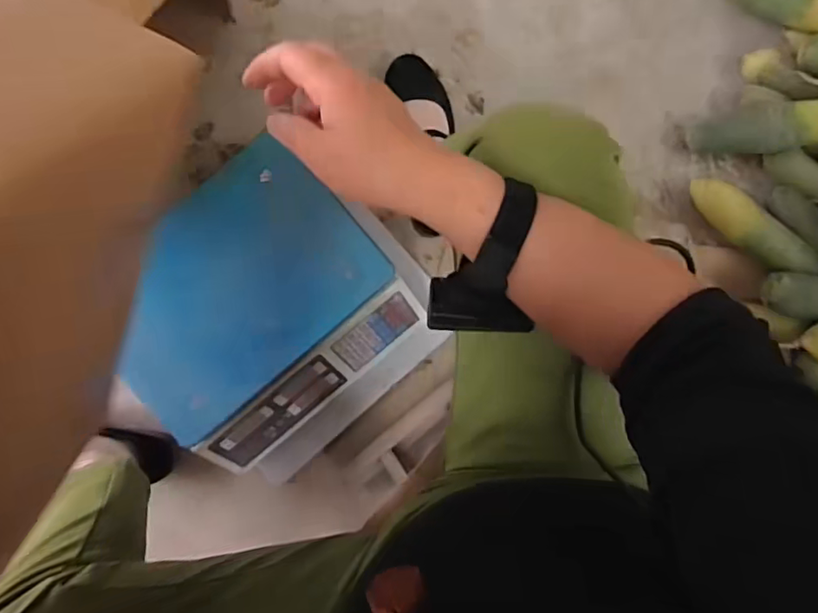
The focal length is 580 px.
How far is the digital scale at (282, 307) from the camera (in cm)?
75.0
